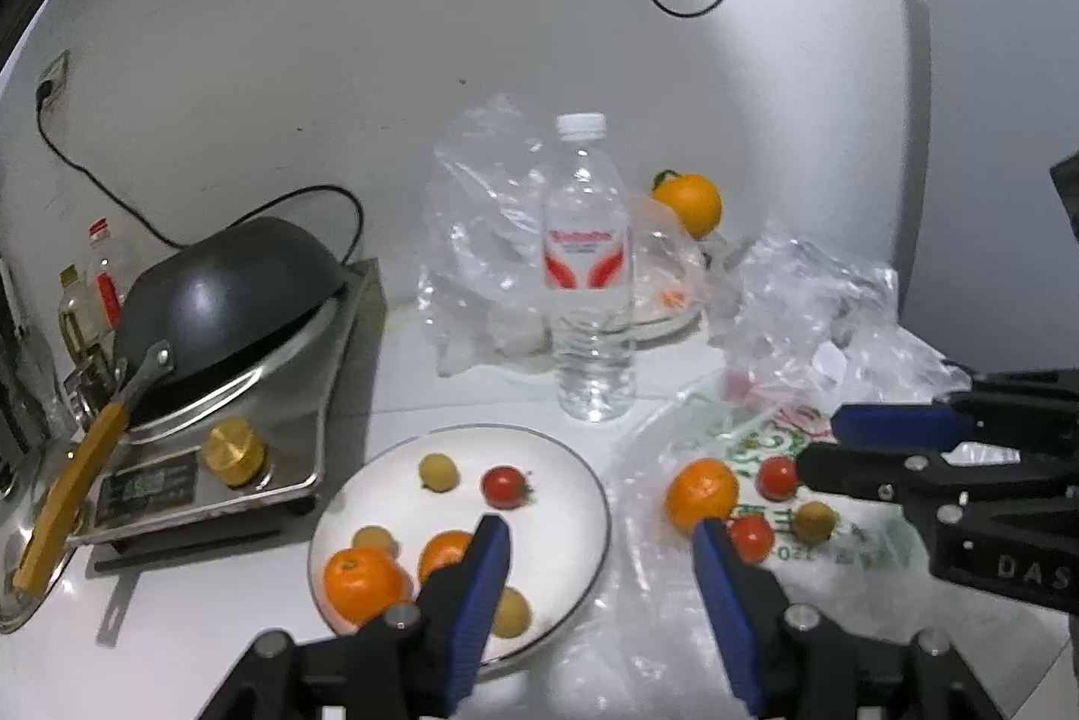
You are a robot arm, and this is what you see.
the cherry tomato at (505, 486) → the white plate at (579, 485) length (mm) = 45
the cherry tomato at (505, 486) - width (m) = 0.03
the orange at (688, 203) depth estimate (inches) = 21
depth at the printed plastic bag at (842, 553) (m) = 0.24
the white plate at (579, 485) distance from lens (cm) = 27
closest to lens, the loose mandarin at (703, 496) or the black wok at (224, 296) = loose mandarin
